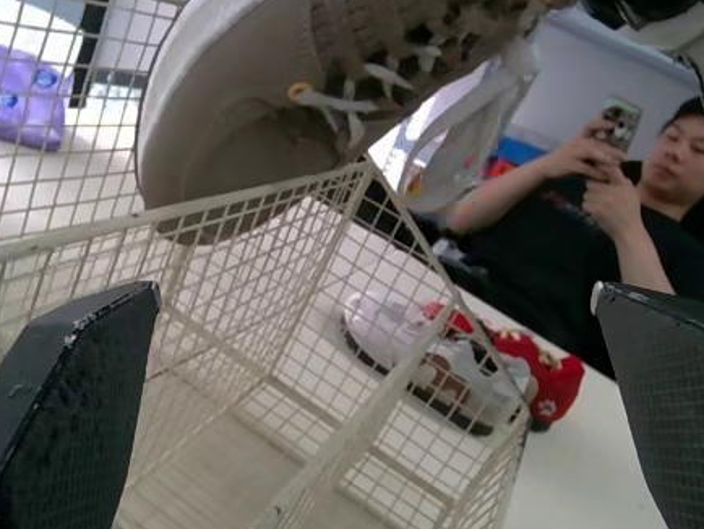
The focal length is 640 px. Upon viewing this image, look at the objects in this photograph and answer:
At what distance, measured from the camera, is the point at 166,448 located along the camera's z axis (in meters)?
0.328

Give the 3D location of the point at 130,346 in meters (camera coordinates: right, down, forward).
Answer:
(-0.031, 0.011, 0.088)

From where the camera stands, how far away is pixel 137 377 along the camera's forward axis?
90 millimetres

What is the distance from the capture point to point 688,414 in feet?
0.256

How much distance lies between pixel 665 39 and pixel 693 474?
30.9cm

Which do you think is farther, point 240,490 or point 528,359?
point 528,359

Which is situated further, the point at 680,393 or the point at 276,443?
the point at 276,443

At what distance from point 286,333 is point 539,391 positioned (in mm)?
232

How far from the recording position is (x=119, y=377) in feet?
0.269

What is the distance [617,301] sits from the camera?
0.099 meters

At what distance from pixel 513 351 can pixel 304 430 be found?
0.709 feet

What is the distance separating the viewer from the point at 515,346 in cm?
53.5

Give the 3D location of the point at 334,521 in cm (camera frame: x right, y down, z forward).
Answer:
(-1.0, 13.9, 34.8)

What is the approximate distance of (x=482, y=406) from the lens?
0.473 meters

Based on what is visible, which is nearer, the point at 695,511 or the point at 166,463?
the point at 695,511

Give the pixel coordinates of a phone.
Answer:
[622, 120]

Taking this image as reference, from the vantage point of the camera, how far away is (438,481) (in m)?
0.412

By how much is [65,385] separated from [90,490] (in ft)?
0.046
